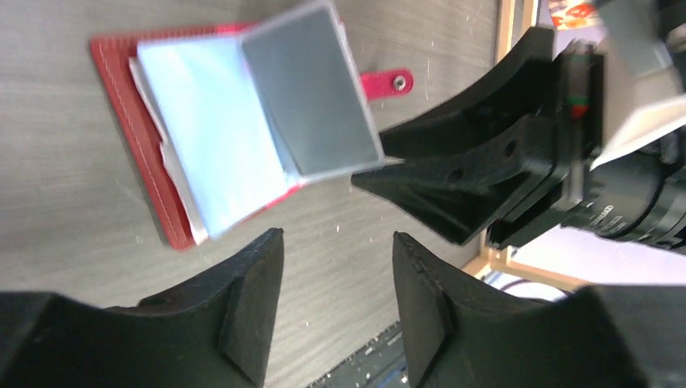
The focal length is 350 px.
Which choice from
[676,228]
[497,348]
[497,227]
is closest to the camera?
[497,348]

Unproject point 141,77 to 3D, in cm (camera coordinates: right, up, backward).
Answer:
(-9.2, 5.4, -15.8)

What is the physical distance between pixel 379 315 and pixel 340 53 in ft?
0.86

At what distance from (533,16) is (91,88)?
0.49 metres

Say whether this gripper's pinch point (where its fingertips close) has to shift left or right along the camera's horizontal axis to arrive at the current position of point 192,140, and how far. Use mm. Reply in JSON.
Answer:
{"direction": "left", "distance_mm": 72}

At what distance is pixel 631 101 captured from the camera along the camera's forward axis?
0.11 metres

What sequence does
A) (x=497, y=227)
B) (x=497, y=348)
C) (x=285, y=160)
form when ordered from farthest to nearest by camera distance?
(x=285, y=160)
(x=497, y=227)
(x=497, y=348)

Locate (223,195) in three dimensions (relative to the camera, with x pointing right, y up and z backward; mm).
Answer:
(-65, 1, -191)

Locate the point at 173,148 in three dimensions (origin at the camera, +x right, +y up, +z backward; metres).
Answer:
(-0.085, 0.024, -0.174)

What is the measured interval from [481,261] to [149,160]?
0.49m

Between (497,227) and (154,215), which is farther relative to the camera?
(497,227)

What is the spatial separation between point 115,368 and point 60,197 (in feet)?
0.44

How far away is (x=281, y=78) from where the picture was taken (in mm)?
194

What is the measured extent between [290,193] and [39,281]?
13.6cm

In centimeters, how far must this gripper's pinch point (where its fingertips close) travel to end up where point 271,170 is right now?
8.3

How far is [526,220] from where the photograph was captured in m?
0.17

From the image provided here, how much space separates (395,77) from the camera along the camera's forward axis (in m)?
0.29

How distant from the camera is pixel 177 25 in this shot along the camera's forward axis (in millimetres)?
167

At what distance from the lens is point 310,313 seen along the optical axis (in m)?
0.27

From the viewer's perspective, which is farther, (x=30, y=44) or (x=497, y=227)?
(x=497, y=227)

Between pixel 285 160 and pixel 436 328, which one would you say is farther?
pixel 285 160

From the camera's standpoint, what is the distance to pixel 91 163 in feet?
0.49

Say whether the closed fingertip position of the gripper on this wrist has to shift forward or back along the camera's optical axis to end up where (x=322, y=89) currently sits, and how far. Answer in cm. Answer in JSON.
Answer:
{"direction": "forward", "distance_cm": 4.1}

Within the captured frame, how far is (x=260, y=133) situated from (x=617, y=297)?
192 millimetres

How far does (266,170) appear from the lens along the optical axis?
0.21m

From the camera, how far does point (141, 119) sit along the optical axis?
161mm

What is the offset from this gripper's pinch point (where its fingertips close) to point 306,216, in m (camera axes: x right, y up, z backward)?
(-0.024, 0.003, -0.103)
